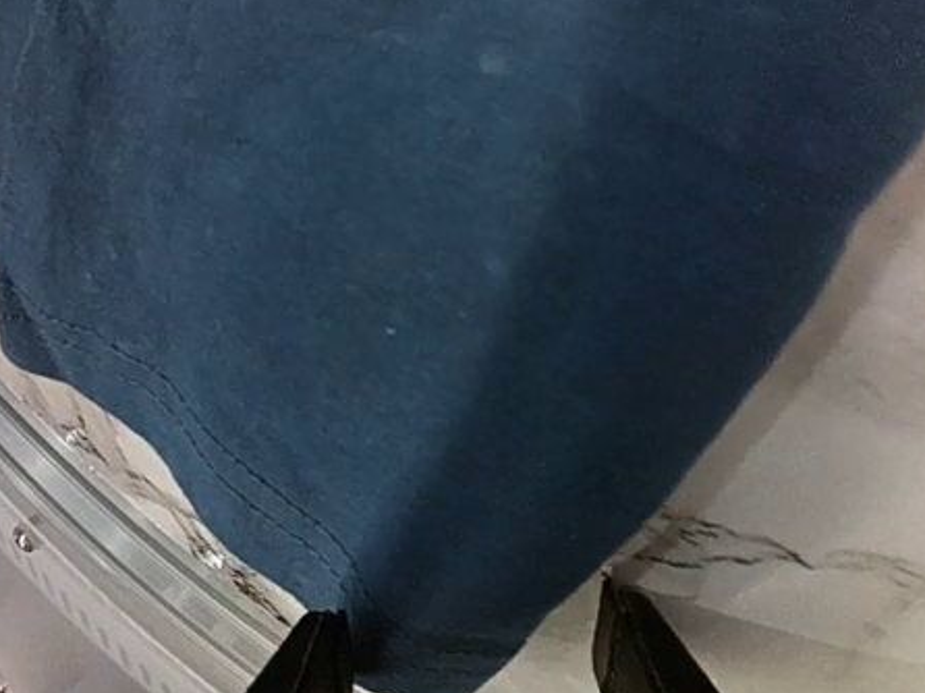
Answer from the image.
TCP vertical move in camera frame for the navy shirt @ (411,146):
up
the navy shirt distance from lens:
7.5 centimeters
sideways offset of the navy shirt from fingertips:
0.6 centimeters to the left
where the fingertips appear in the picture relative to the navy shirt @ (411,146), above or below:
below
